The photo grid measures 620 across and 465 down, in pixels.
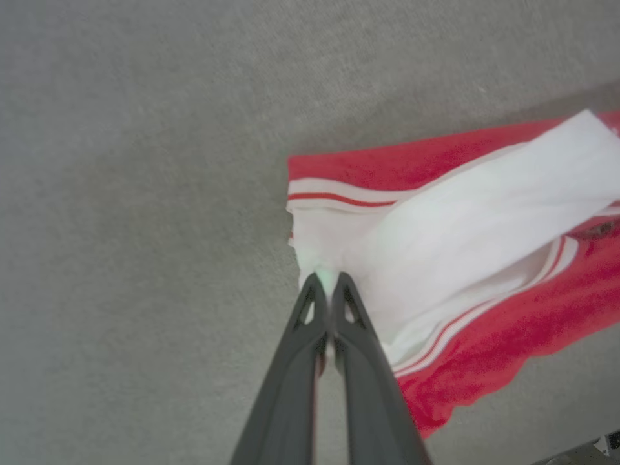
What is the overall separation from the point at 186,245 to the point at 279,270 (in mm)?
68

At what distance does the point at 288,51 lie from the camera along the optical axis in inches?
8.56

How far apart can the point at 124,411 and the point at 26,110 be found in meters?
0.235

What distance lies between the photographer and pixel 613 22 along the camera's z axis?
19.6 centimetres

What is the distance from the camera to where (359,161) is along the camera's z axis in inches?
8.13

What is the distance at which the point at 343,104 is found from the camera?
21.4 cm

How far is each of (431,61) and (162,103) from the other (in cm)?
18.9

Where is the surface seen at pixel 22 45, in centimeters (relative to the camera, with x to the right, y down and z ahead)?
(-21.8, -14.1, 24.0)

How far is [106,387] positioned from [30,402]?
68mm

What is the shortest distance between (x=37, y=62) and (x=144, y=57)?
0.280ft

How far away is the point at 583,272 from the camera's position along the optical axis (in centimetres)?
20.1

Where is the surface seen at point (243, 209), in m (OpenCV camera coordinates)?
(-0.047, -0.016, 0.225)

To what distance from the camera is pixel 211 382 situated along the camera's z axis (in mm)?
239

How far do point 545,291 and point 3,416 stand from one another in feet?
1.381

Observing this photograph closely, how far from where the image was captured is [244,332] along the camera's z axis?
0.233m

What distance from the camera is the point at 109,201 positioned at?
0.235 meters

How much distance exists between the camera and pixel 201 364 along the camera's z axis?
0.238 meters

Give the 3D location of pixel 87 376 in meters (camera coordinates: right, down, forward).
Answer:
(-0.166, 0.107, 0.246)
